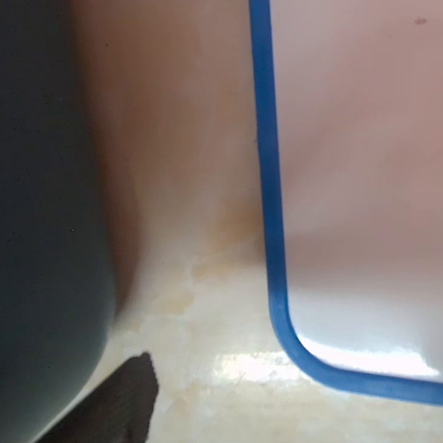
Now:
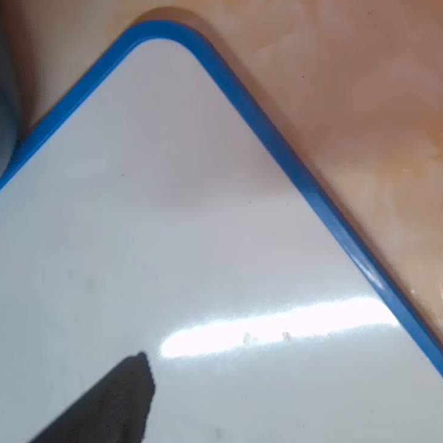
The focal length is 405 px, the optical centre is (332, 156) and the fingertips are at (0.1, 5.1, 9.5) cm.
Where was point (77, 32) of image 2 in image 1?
[180, 230]
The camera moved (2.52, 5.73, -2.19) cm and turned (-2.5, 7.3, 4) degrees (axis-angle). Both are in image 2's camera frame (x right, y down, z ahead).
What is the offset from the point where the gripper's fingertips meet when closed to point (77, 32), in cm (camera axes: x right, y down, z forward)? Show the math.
Match in image 1: (180, 230)
Lens distortion: small
Corrected for the turn = (180, 230) rotated by (2.5, -7.3, -4) degrees = (125, 228)
Disparity in y = 228 - 32 = 196 px
Pixels from centre = 228 - 156 = 72 px
Depth = (focal length * move down - pixels from centre * move ahead) / disparity = (405 * 5.73 - 72 * (-2.19)) / 196 = (2320.65 - (-157.68)) / 196 = 2478.33 / 196 = 12.6 cm
Right of the camera: about -7.9 cm
Down from the camera: about -3.6 cm
From the fingertips = (right, down, depth) - fingertips = (-7.9, -3.6, 12.6) - (0.1, 5.1, 9.5) = (-8.0, -8.7, 3.1) cm
Between the fingers? no
